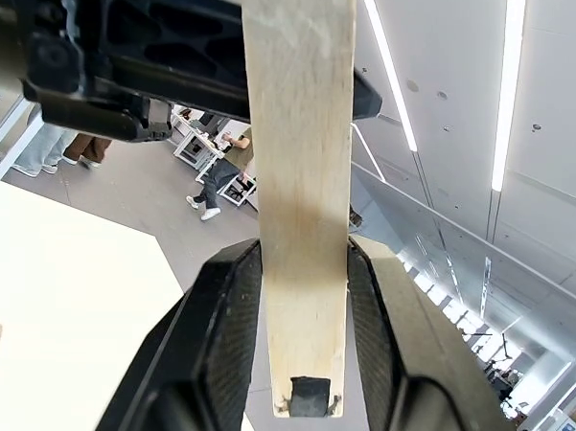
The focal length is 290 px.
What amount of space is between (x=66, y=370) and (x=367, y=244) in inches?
17.04

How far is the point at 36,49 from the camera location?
98 mm

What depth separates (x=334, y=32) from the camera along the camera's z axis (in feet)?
0.264

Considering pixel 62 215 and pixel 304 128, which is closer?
pixel 304 128

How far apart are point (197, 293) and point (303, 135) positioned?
53 millimetres

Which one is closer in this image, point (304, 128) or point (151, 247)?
point (304, 128)

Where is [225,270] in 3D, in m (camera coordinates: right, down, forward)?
(-0.016, 0.014, 0.074)

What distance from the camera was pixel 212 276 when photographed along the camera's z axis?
0.236 feet

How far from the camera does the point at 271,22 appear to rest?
0.264 feet

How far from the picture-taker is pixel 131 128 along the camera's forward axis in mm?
119

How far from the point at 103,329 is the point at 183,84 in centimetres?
46.7

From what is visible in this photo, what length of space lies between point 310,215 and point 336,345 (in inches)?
2.05

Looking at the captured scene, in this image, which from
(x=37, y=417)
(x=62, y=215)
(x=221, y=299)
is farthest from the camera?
(x=62, y=215)

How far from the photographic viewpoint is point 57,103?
109mm

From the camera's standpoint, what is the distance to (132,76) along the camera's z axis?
3.90 inches

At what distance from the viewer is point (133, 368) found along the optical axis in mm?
57

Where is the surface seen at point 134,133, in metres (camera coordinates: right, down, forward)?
(-0.061, -0.033, 0.121)
